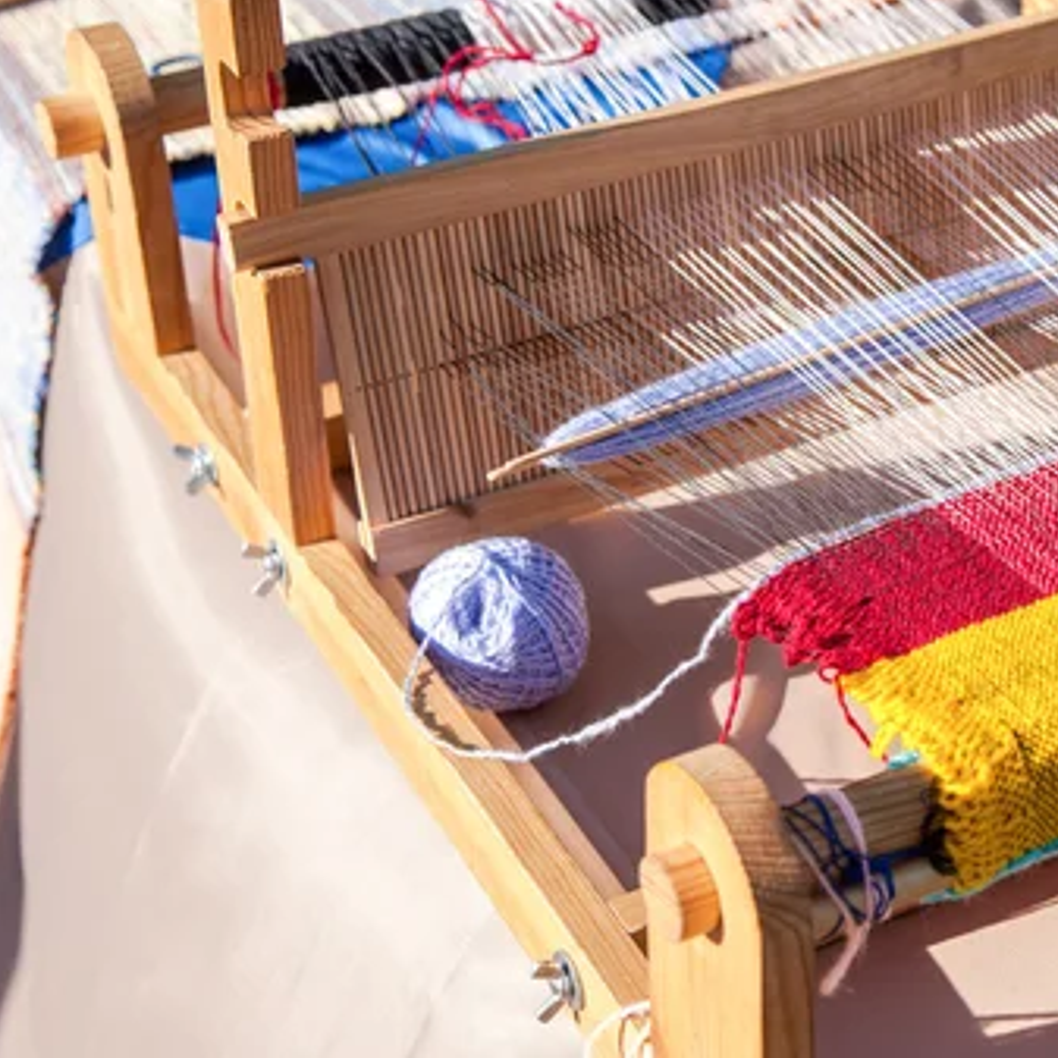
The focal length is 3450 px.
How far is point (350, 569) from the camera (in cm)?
133.4
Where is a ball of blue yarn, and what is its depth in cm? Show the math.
Pixel: (500, 623)
Opposite edges: (425, 569), (576, 676)
Size in pixels = √((576 - 425)² + (676 - 569)²) = 185 px
Actual size ≈ 6.8 cm
Depth = focal length × actual size / size in pixels = 3450 × 6.8 / 185 = 126.8 cm
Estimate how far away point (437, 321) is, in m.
1.318
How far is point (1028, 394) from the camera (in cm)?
132.4
